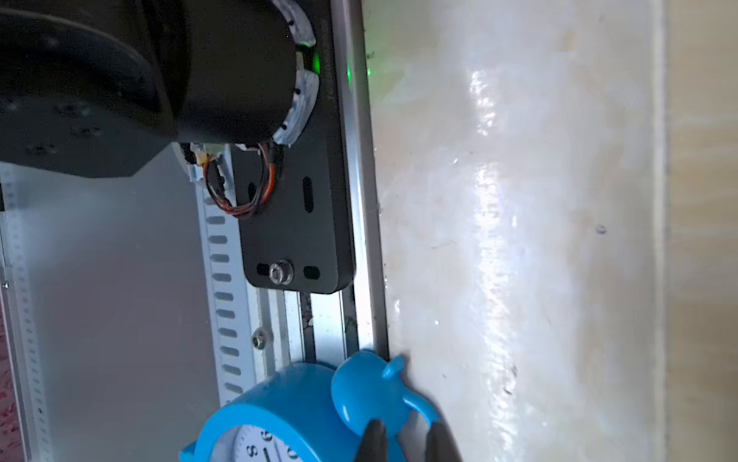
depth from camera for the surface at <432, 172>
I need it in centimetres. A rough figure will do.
around 17 cm
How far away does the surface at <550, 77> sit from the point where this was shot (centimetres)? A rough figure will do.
around 14 cm
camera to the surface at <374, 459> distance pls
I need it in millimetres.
around 83 mm
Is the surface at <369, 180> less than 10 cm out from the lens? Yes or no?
no
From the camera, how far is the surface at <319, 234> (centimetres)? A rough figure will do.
around 19 cm
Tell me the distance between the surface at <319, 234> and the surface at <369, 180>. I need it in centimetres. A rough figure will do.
around 3 cm
